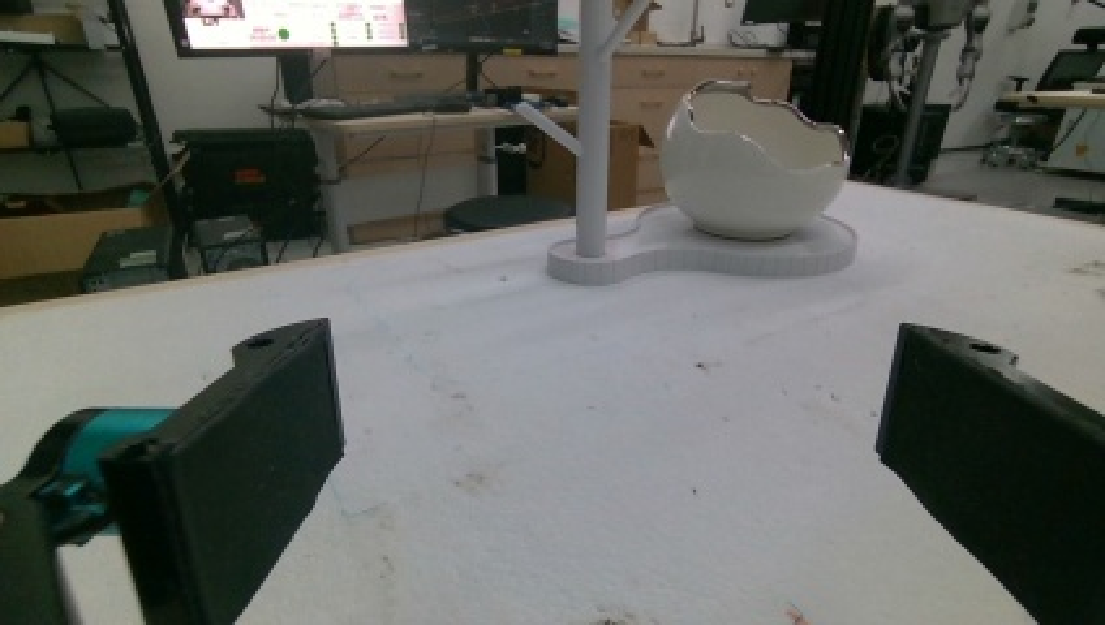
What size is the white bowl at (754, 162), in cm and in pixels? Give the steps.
True size: about 12.1 cm
Opposite edges: (669, 130), (827, 205)
Apparent size = sqrt((827 - 669)^2 + (205 - 130)^2) = 175 px
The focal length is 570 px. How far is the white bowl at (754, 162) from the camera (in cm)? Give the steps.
Depth = focal length * true size / apparent size = 570 * 12.1 / 175 = 39.4 cm
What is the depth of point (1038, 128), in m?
4.047
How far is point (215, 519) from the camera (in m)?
0.063
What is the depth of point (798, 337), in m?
0.300
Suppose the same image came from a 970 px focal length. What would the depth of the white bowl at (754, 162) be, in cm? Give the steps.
Depth = focal length * true size / apparent size = 970 * 12.1 / 175 = 67.1 cm
